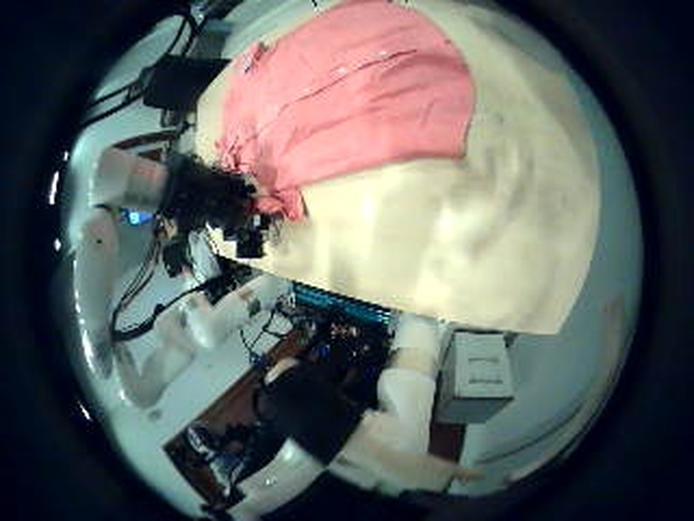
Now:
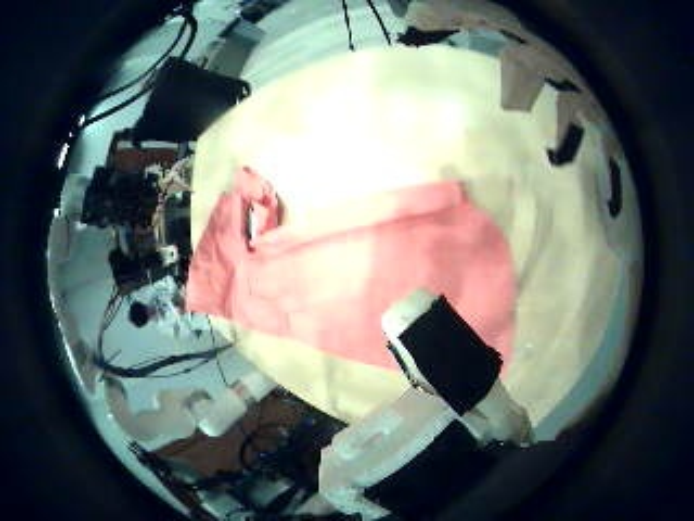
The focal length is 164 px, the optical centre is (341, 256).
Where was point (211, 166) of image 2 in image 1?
[215, 105]
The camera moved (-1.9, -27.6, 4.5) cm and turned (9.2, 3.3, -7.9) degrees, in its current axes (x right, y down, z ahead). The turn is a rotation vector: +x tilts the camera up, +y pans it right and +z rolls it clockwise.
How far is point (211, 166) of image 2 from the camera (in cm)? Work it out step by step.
In image 1: (215, 105)
Lens distortion: too large to triangulate
Depth by eye ≈ 35.8 cm
